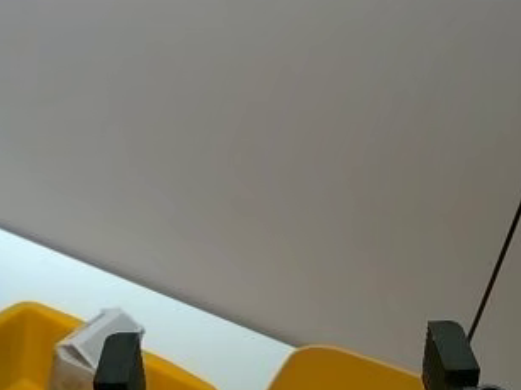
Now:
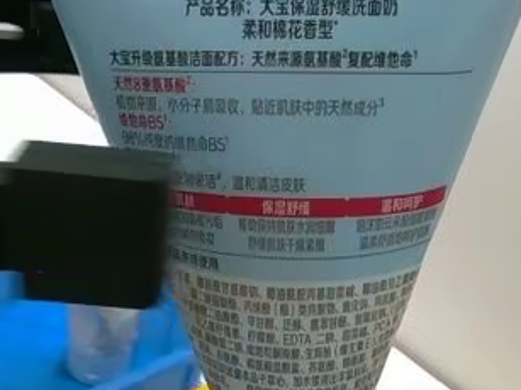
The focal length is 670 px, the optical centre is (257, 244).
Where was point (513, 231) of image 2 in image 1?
[215, 162]
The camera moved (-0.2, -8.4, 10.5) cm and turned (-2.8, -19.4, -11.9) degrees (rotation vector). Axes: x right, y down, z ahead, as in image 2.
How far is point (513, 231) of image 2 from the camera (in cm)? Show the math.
Same point in image 1: (215, 162)
Lens distortion: small
Without the rotation = (215, 162) rotated by (2.8, 19.4, 11.9) degrees = (468, 142)
Parallax in y = 142 − 231 = -89 px
Pixels from centre = 142 − 244 = -102 px
Depth = (focal length × move down − pixels from centre × move ahead) / parallax = (670 × (-8.4) − (-102) × 10.5) / (-89) = (-5628 − (-1071)) / (-89) = -4557 / (-89) = 51.2 cm
